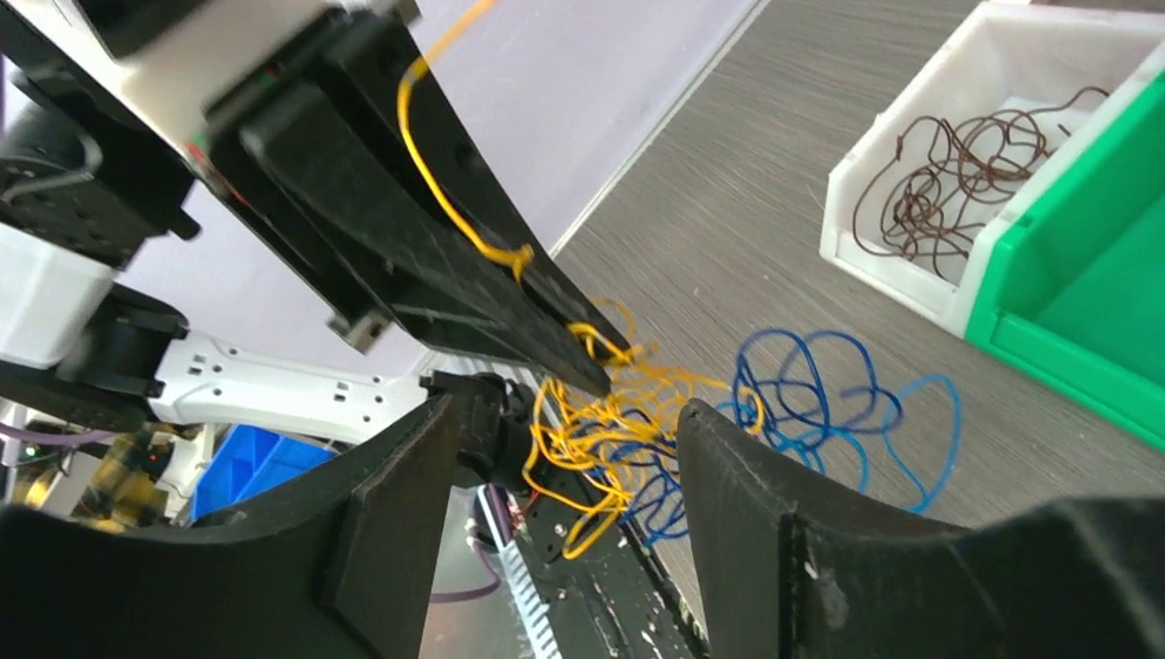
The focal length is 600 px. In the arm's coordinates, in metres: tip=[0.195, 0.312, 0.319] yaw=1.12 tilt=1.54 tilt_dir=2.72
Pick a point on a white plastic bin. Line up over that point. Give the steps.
White plastic bin: pixel (1021, 55)
Going straight down, the gripper lands at: (920, 614)
Gap right in the image ≈ 0.180 m
Gap up in the image ≈ 0.296 m
Image right, in the arm's axes = (cos(yaw), sin(yaw)) = (cos(1.12), sin(1.12)) = (0.436, 0.900)
Image up, in the arm's axes = (-sin(yaw), cos(yaw)) = (-0.900, 0.436)
Move = gap right × image right + gap up × image up = 0.180 × (0.436, 0.900) + 0.296 × (-0.900, 0.436) = (-0.188, 0.291) m
Goal = tip + move = (0.195, 0.312) + (-0.188, 0.291) = (0.007, 0.603) m
Length of the move = √((-0.188)² + 0.291²) = 0.346 m
Already lined up (within 0.02 m)? 0.346 ≥ 0.02, so no
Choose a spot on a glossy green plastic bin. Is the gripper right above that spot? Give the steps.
Glossy green plastic bin: pixel (1069, 302)
Going straight down, the gripper lands at: (920, 614)
Gap right in the image ≈ 0.136 m
Gap up in the image ≈ 0.147 m
Image right, in the arm's axes = (cos(yaw), sin(yaw)) = (cos(1.12), sin(1.12)) = (0.436, 0.900)
Image up, in the arm's axes = (-sin(yaw), cos(yaw)) = (-0.900, 0.436)
Move = gap right × image right + gap up × image up = 0.136 × (0.436, 0.900) + 0.147 × (-0.900, 0.436) = (-0.073, 0.186) m
Goal = tip + move = (0.195, 0.312) + (-0.073, 0.186) = (0.122, 0.498) m
Length of the move = √((-0.073)² + 0.186²) = 0.200 m
Lined up (within 0.02 m)? 0.200 ≥ 0.02, so no
